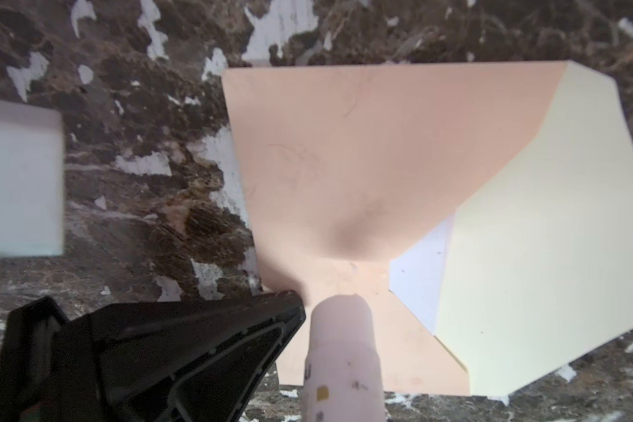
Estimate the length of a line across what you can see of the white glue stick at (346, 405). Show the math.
True span ≈ 2.2 cm
Edges: (301, 408), (383, 404)
Apparent span = sqrt((383 - 301)^2 + (408 - 404)^2) = 82 px
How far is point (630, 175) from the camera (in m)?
0.12
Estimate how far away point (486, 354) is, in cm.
16.5
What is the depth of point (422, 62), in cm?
10.5
